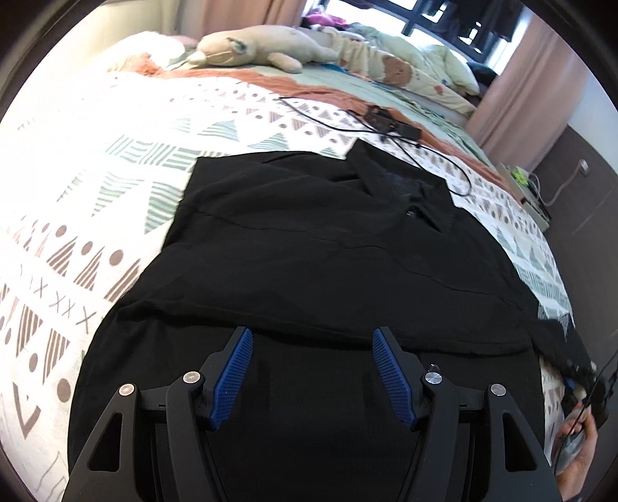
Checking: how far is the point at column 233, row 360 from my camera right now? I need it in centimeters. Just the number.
8.6

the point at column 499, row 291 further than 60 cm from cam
nope

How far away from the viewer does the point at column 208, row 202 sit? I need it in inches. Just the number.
7.1

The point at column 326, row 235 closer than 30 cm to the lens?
yep

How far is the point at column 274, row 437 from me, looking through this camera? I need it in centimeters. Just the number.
11.2

